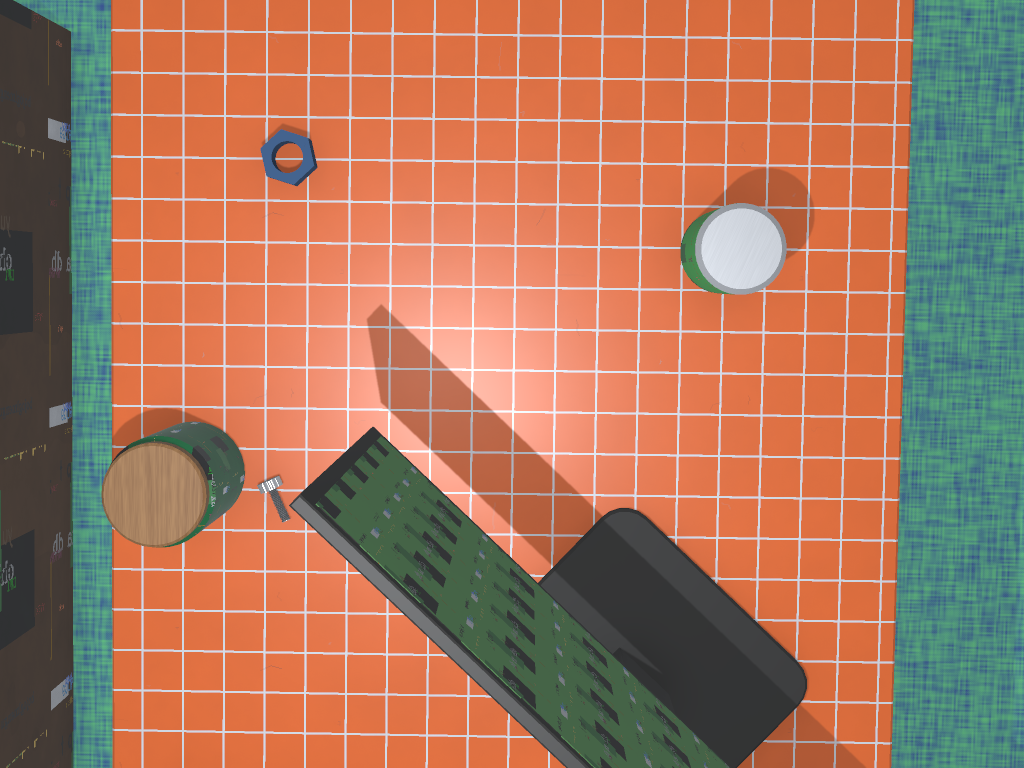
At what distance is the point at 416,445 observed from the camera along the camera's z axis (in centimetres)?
127.0

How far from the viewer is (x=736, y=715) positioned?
4.171ft

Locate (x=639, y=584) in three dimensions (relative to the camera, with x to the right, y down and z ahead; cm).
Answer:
(10.2, 16.1, 126.5)

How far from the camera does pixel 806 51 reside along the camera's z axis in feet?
4.089

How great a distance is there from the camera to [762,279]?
1137 mm

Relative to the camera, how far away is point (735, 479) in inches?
49.96

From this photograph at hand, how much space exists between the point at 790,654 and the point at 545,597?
0.892 feet

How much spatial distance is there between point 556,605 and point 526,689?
1.005ft

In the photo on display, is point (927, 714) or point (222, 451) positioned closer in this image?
point (222, 451)

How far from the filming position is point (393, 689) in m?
1.283

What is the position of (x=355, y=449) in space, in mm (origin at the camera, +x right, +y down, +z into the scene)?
(-99, 41, 995)

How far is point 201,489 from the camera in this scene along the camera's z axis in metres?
1.130

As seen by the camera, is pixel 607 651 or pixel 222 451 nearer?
pixel 607 651

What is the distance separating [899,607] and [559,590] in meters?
1.054

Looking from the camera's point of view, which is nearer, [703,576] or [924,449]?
[703,576]

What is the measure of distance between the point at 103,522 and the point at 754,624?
1.196 meters

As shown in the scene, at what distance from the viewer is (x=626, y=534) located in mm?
1263
